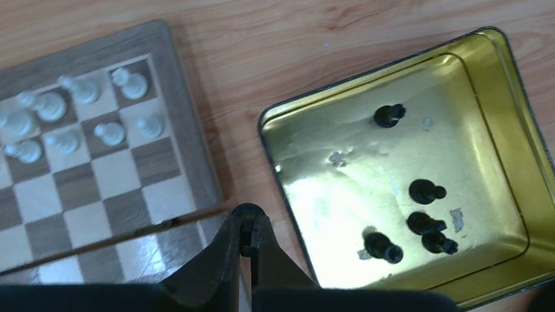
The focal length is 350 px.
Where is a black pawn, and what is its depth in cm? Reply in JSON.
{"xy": [424, 192], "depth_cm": 26.3}
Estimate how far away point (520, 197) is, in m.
0.26
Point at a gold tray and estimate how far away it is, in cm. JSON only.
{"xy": [464, 143], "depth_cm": 27.4}
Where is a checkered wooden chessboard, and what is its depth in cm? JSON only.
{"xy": [59, 202], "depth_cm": 25.5}
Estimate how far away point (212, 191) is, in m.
0.25
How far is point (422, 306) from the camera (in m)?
0.03
